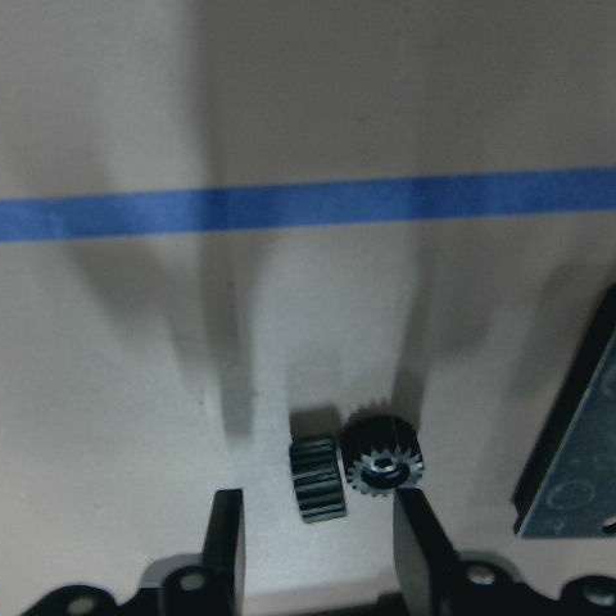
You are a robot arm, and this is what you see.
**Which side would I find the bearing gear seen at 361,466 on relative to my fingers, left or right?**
Right

